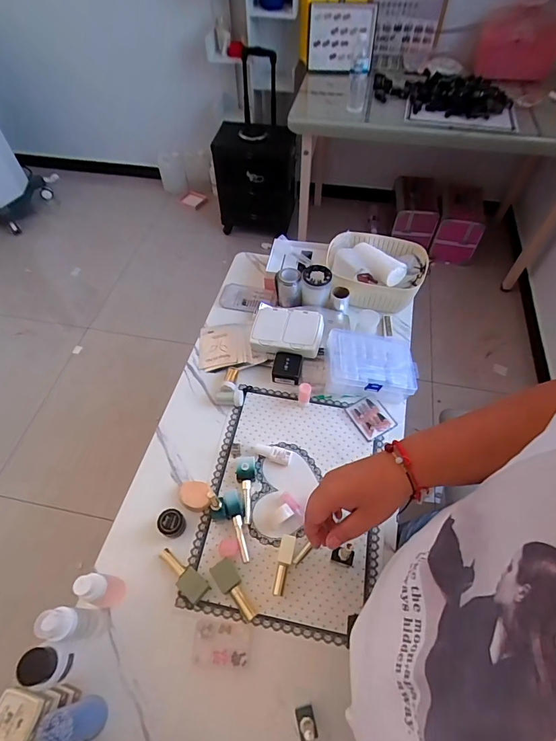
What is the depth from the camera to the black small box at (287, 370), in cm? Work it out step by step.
Opposite edges: (289, 353), (285, 382)
Physical size parallel to the image plane ~ 6.0 cm
Apparent size = sqrt((289 - 285)**2 + (382 - 353)**2) = 29 px
Focal length ~ 390 px
Distance from the camera = focal length * physical size / apparent size = 390 * 6.0 / 29 = 80.7 cm
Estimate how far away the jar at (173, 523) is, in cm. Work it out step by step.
Opposite edges: (171, 508), (171, 538)
Physical size parallel to the image plane ~ 4.8 cm
Apparent size = 538 - 508 = 30 px
Distance from the camera = focal length * physical size / apparent size = 390 * 4.8 / 30 = 62.4 cm
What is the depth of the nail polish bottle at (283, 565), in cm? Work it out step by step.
Opposite edges: (289, 535), (278, 596)
Physical size parallel to the image plane ~ 9.4 cm
Apparent size = sqrt((289 - 278)**2 + (596 - 535)**2) = 62 px
Distance from the camera = focal length * physical size / apparent size = 390 * 9.4 / 62 = 59.1 cm
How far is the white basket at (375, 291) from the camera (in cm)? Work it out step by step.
Opposite edges: (325, 264), (429, 264)
Physical size parallel to the image plane ~ 23.3 cm
Apparent size = 429 - 325 = 104 px
Distance from the camera = focal length * physical size / apparent size = 390 * 23.3 / 104 = 87.4 cm
